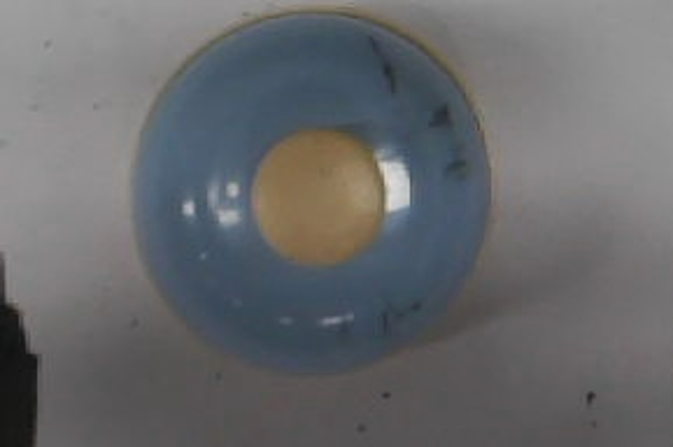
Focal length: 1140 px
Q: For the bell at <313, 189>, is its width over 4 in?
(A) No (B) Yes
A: (A) No
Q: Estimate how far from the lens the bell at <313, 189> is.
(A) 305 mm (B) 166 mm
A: (B) 166 mm
